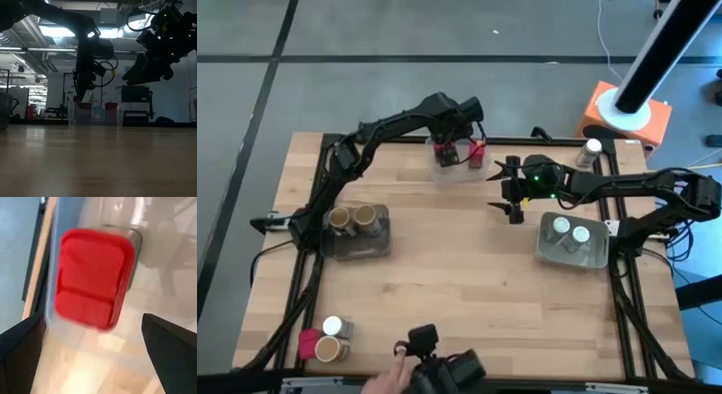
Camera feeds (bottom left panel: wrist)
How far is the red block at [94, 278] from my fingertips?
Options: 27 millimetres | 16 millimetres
27 millimetres

